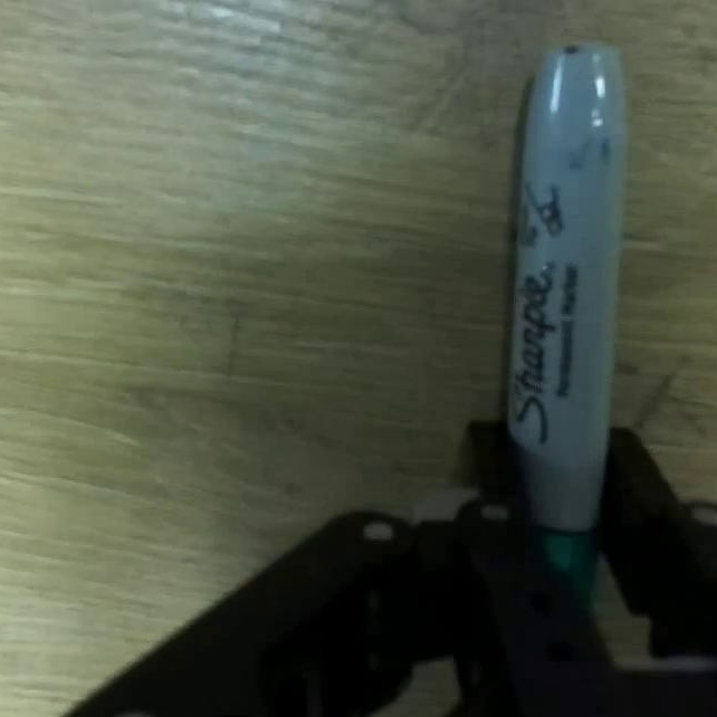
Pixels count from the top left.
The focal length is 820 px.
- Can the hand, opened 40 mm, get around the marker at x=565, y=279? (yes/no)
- Yes.
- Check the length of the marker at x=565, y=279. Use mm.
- 86 mm.
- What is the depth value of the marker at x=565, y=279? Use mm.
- 143 mm.
